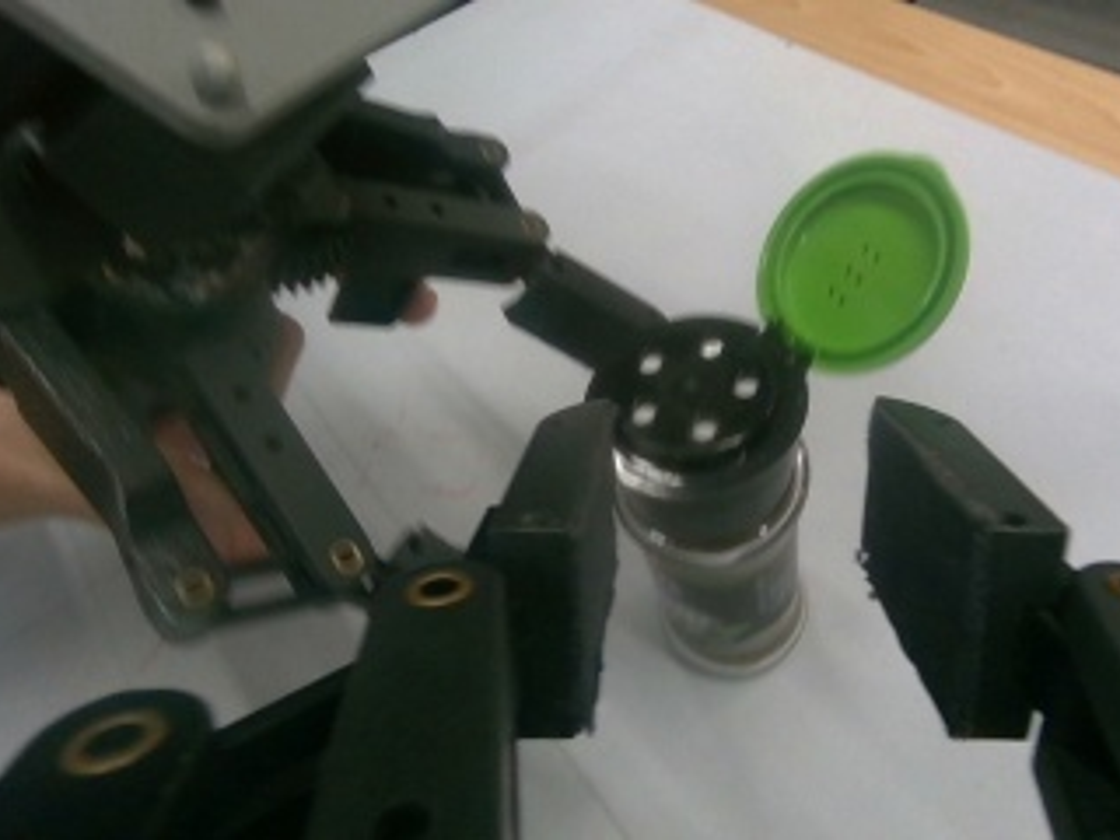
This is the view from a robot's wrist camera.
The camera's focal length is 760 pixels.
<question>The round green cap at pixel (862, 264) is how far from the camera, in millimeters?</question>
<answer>It's 137 millimeters away.</answer>
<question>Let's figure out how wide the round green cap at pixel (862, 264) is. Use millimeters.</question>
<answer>About 38 millimeters across.</answer>
